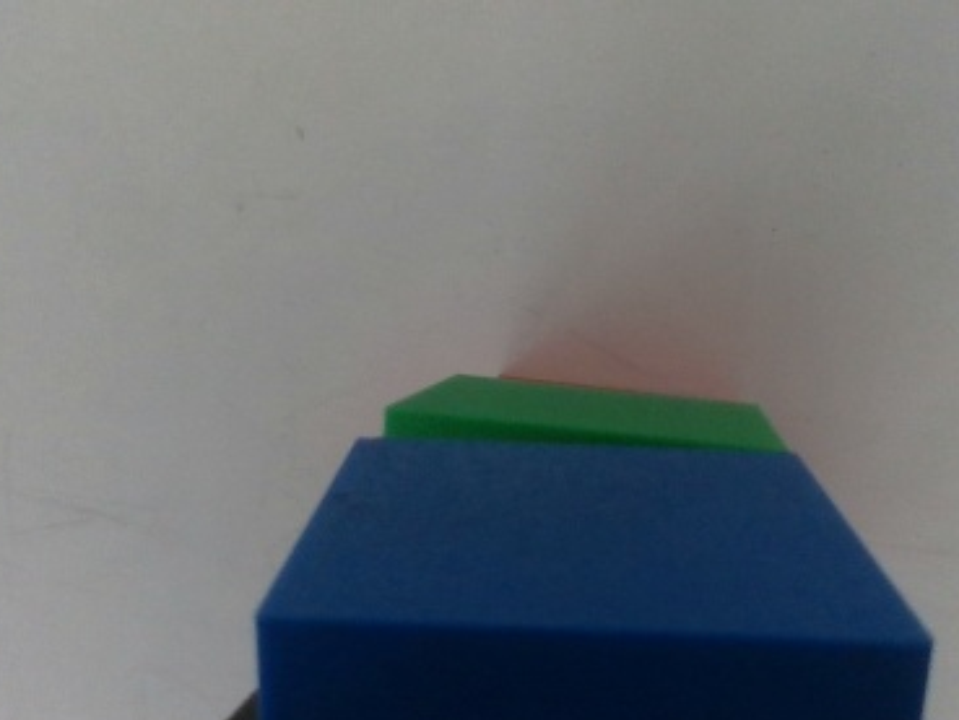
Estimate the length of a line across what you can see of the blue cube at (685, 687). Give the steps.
Real size ~ 5.2 cm
Edges: (261, 687), (923, 687)
Size in the image = 923 - 261 = 662 px
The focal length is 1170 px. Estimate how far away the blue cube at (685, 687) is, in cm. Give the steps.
Distance from the camera = focal length * real size / size in the image = 1170 * 5.2 / 662 = 9.2 cm
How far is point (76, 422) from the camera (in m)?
0.251
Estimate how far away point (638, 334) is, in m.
0.235
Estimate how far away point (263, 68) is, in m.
0.237
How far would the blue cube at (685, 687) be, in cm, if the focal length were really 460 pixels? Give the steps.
Distance from the camera = focal length * real size / size in the image = 460 * 5.2 / 662 = 3.6 cm
